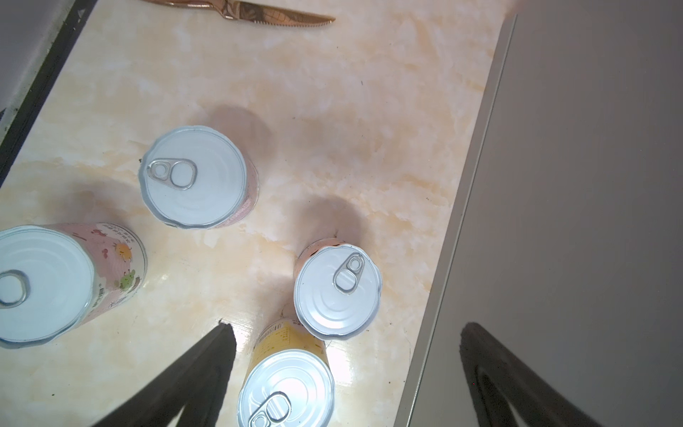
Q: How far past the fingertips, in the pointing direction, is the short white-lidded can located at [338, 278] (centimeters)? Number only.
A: 9.1
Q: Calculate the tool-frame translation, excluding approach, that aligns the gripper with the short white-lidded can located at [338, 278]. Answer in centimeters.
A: left by 0.4, down by 5.4
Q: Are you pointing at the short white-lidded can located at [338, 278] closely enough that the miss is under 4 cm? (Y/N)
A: N
